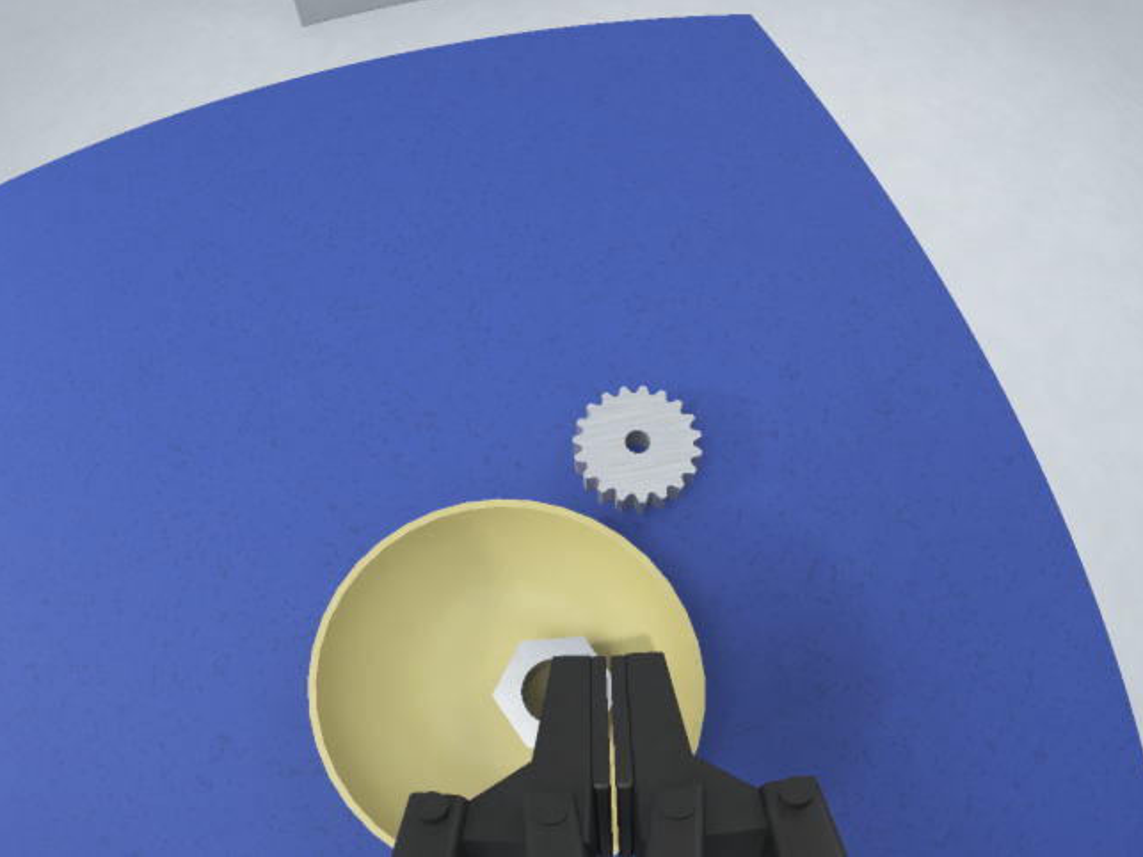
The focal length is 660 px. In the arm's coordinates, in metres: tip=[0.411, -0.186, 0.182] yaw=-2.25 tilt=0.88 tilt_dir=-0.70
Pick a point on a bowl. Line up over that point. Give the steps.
Bowl: at (457, 637)
Where the gripper would land, going straight down: (604, 718)
Error right in the image ≈ -0.056 m
Error up in the image ≈ 0.033 m
Image right, in the arm's axes = (cos(yaw), sin(yaw)) = (cos(-2.25), sin(-2.25)) = (-0.628, -0.778)
Image up, in the arm's axes = (-sin(yaw), cos(yaw)) = (0.778, -0.628)
Move = error right × image right + error up × image up = -0.056 × (-0.628, -0.778) + 0.033 × (0.778, -0.628) = (0.061, 0.023) m
Target = tip + move = (0.411, -0.186) + (0.061, 0.023) = (0.472, -0.163) m
Distance to move = √(0.061² + 0.023²) = 0.065 m
Lined up before the move (within 0.02 m)? 0.065 ≥ 0.02, so no
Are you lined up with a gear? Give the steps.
Gear: at (637, 429)
Where the gripper would land, going straight down: (604, 718)
Error right in the image ≈ 0.019 m
Error up in the image ≈ 0.117 m
Image right, in the arm's axes = (cos(yaw), sin(yaw)) = (cos(-2.25), sin(-2.25)) = (-0.628, -0.778)
Image up, in the arm's axes = (-sin(yaw), cos(yaw)) = (0.778, -0.628)
Move = error right × image right + error up × image up = 0.019 × (-0.628, -0.778) + 0.117 × (0.778, -0.628) = (0.079, -0.088) m
Target = tip + move = (0.411, -0.186) + (0.079, -0.088) = (0.490, -0.274) m
Distance to move = √(0.079² + (-0.088)²) = 0.118 m
Lined up (within 0.02 m)? 0.118 ≥ 0.02, so no
